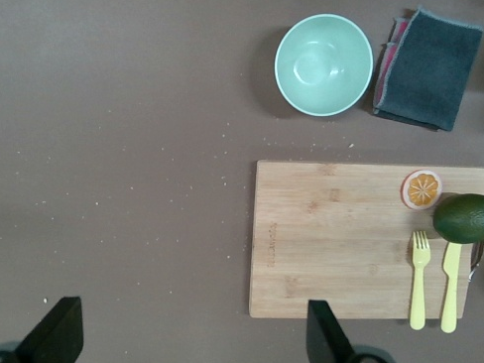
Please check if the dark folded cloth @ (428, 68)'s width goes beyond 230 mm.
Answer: Nope
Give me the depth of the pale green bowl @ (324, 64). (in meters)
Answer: Approximately 0.50 m
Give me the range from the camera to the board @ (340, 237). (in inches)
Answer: Approximately 22 in
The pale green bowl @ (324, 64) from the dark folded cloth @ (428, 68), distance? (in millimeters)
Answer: Approximately 138 mm
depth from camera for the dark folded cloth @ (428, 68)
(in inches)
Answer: Approximately 20 in
